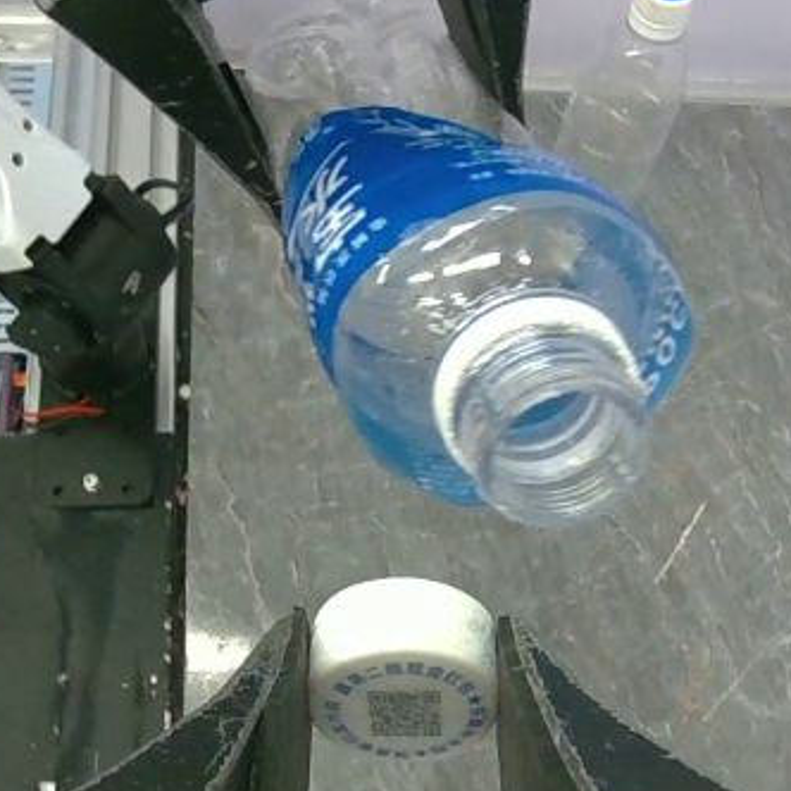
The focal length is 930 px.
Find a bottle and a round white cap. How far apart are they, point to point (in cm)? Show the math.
Bottle: at (627, 96), depth ≈ 53.2 cm
Round white cap: at (401, 656), depth ≈ 13.0 cm
Difference in the image plane ≈ 28.8 cm
Depth difference = 53.2 - 13.0 = 40.2 cm
Total distance = √(difference in the image plane² + depth difference²) = √(28.8² + 40.2²) = 49.5 cm
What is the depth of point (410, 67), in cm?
24.8
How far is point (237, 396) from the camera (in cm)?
60.3
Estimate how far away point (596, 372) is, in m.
0.13
